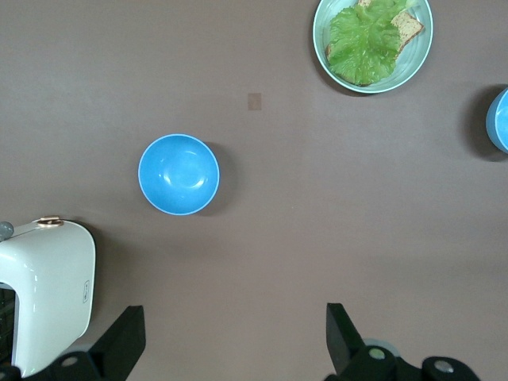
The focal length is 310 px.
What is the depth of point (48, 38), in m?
0.53
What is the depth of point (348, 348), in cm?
11.3
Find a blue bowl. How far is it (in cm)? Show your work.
Pixel: (178, 175)
Opposite edges: (178, 134), (178, 214)
Size in the image = 214 - 134 = 80 px
Physical size ≈ 13.3 cm
Distance from the camera = focal length * physical size / size in the image = 310 * 13.3 / 80 = 51.5 cm
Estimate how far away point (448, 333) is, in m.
0.59
